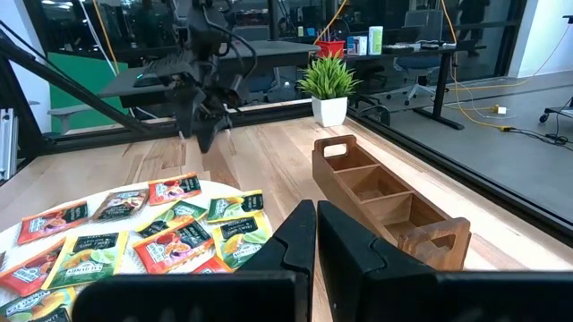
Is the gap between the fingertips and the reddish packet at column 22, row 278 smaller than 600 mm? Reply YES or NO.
YES
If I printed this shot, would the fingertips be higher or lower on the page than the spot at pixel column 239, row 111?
lower
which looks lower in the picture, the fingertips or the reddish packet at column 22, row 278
the reddish packet at column 22, row 278
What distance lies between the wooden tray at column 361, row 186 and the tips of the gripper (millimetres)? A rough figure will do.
311 mm
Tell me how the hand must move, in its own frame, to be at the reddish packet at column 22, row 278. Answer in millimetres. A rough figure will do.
left 289 mm; down 161 mm; forward 139 mm
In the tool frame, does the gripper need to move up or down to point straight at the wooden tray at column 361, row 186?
down
